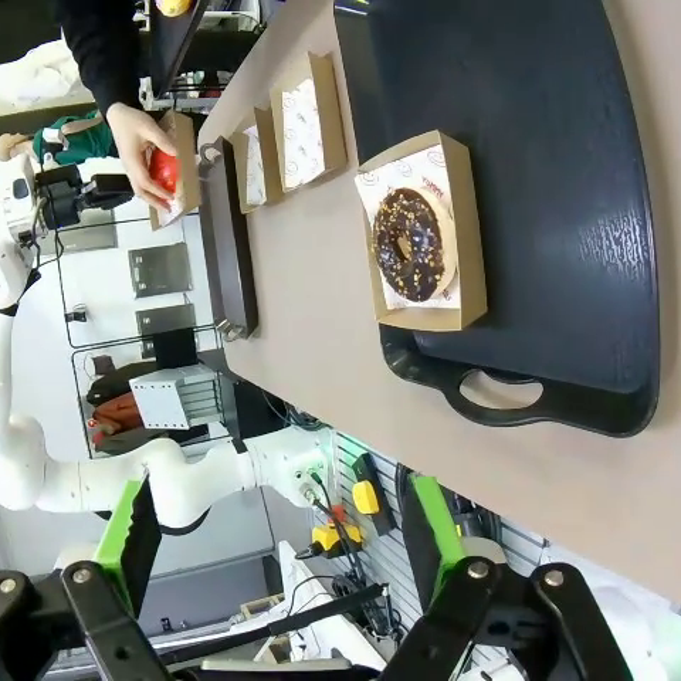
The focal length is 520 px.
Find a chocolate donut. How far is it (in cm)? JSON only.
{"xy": [406, 227], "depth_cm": 39.4}
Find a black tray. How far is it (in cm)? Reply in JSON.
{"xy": [519, 78], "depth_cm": 28.0}
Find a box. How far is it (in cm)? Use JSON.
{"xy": [302, 95], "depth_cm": 57.0}
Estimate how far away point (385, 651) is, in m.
0.871
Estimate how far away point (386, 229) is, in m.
0.420
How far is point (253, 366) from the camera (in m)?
1.032
